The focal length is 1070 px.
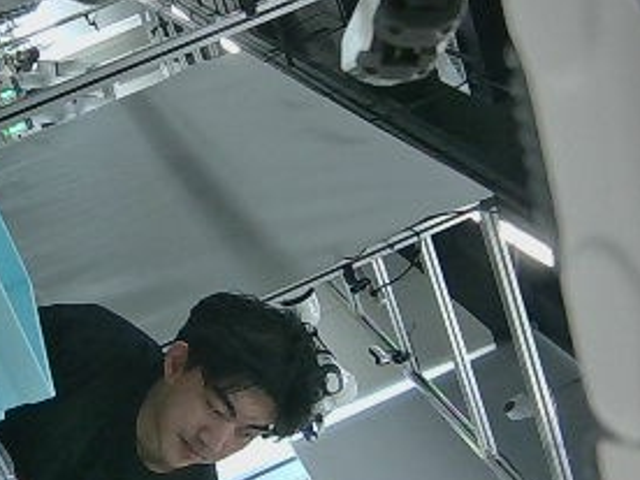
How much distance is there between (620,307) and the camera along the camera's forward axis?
8.8 centimetres

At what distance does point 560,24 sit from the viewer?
8.0cm

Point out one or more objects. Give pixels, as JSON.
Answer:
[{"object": "person", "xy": [191, 420]}]

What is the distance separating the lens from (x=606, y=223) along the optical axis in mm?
84

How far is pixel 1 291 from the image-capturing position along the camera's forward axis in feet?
1.96

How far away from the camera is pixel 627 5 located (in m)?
0.08

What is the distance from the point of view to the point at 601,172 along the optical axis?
0.271 feet

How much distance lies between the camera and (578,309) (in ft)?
0.30
